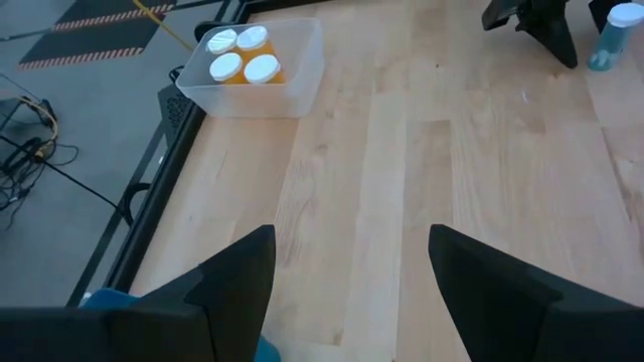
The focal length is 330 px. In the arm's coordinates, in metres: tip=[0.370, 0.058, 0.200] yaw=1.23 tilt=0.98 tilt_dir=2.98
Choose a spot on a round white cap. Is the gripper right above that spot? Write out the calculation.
Round white cap: pixel (226, 64)
Spot straight below the gripper: (399, 341)
Error right in the picture: about -0.175 m
Error up in the picture: about 0.323 m
Picture right, in the arm's axes = (cos(yaw), sin(yaw)) = (cos(1.23), sin(1.23)) = (0.334, 0.942)
Picture up, in the arm's axes = (-sin(yaw), cos(yaw)) = (-0.942, 0.334)
Move = error right * picture right + error up * picture up = -0.175 * (0.334, 0.942) + 0.323 * (-0.942, 0.334) = (-0.363, -0.057) m
Target = tip + move = (0.370, 0.058) + (-0.363, -0.057) = (0.007, 0.001) m
Distance to move = sqrt((-0.363)^2 + (-0.057)^2) = 0.367 m
Lined up (within 0.02 m)? 0.367 >= 0.02, so no
